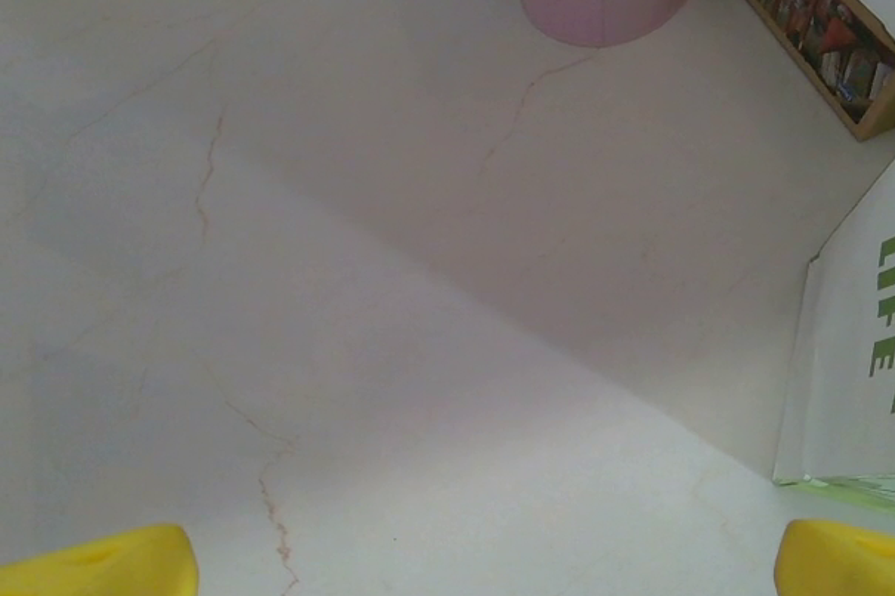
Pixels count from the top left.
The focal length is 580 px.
- how much do i slide the jaws over and up or down so they're lined up on the pink cup seen at x=580, y=12
Report lengths in mm. Number only. Use signs: + is right and down.
= [+56, -95]
- Determine the left-right offset of the wooden box seen at x=869, y=79 from the fingertips. Report lengths in mm. Number only. Count right as positive.
= +180
- Based on the hand-eye camera, up or down to aim at the wooden box seen at x=869, y=79?
= up
- 100 millimetres forward along the gripper axis — would that still leave it short of the pink cup seen at x=580, y=12? Yes or no?
= yes
- how far do the fingers have to go forward to get to the wooden box seen at x=869, y=79
Report lengths in mm. Number only.
= 224
